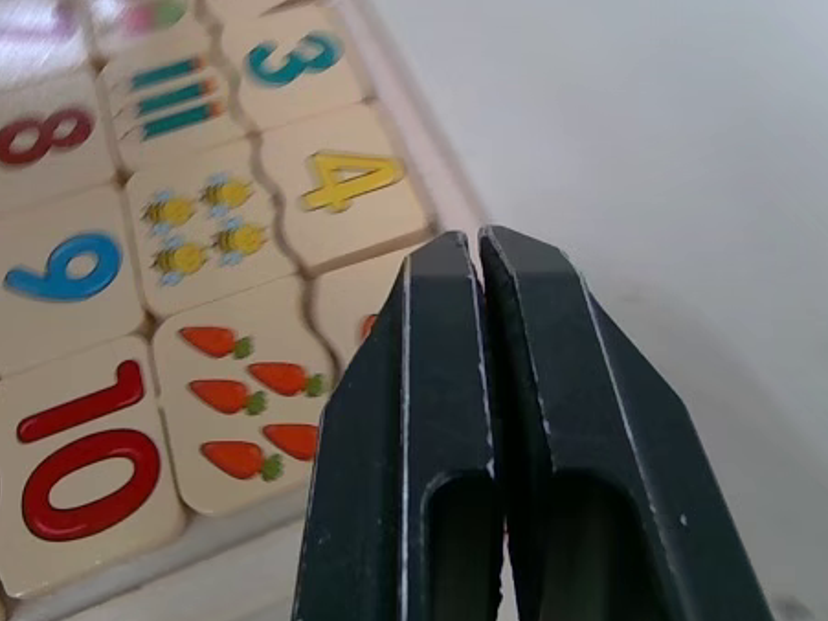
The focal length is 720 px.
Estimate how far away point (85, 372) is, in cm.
12.3
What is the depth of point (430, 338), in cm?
7.1
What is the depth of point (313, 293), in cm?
13.1
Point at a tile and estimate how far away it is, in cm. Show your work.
Location: (76, 443)
Edge pixels: (50, 365), (95, 569)
Apparent size = √((95 - 50)² + (569 - 365)²) = 209 px
True size ≈ 3.5 cm
Distance = focal length × true size / apparent size = 720 × 3.5 / 209 = 12.1 cm
